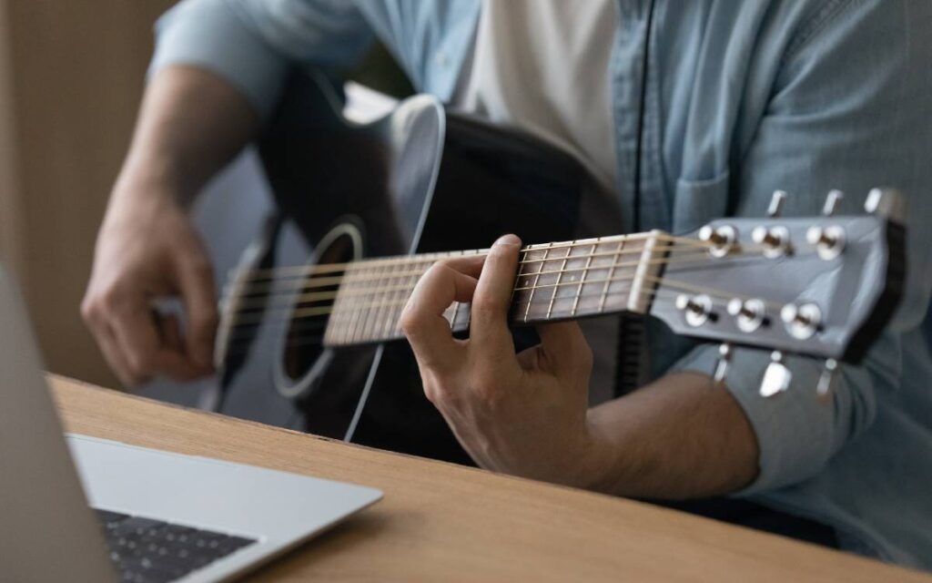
Tell me the distance between the camera and the laptop keyboard at (162, 547).
72.5 cm.

